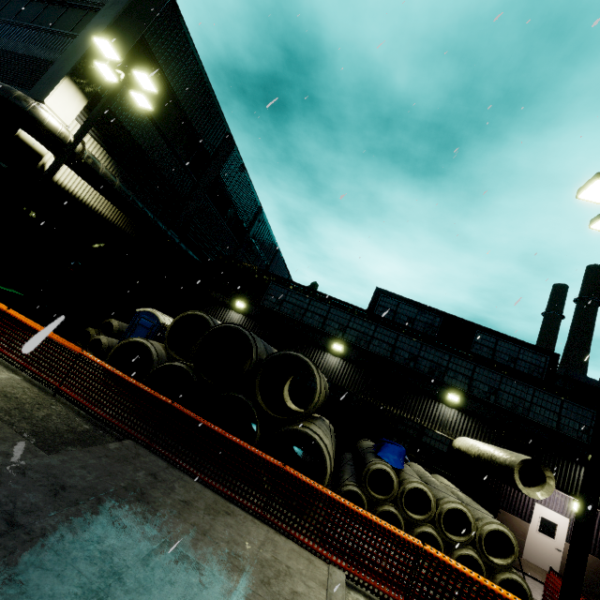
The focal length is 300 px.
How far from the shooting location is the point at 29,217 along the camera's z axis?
11242mm

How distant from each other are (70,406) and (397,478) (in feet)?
29.9

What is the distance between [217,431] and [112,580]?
3.42m

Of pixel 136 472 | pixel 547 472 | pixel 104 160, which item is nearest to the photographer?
pixel 136 472

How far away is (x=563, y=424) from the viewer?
13.6m

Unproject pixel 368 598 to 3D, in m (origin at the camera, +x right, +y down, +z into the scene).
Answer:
(1.28, 5.54, 5.57)

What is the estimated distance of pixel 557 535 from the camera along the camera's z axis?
1391 cm

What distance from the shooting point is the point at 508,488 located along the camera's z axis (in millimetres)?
14680

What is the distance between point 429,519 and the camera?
8.46 m

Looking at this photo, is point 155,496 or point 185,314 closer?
point 155,496

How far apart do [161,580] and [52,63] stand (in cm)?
1621

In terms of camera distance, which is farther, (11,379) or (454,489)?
(454,489)

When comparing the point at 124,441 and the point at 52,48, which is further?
the point at 52,48

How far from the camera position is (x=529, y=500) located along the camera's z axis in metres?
14.4

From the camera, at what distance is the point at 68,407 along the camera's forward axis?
746cm

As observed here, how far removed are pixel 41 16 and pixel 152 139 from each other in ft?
18.8

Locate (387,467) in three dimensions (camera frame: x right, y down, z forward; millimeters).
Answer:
(2627, 5016, 8992)

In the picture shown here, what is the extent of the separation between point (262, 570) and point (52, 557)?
9.62 ft

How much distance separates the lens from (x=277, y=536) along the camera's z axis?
5.86 m

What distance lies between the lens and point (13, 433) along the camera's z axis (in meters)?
5.16

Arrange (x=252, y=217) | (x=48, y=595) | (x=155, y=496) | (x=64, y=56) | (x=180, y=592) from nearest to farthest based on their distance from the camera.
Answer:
(x=48, y=595) → (x=180, y=592) → (x=155, y=496) → (x=64, y=56) → (x=252, y=217)

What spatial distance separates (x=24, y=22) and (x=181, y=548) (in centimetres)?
1942

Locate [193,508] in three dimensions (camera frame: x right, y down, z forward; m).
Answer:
(-1.94, 3.81, 5.48)
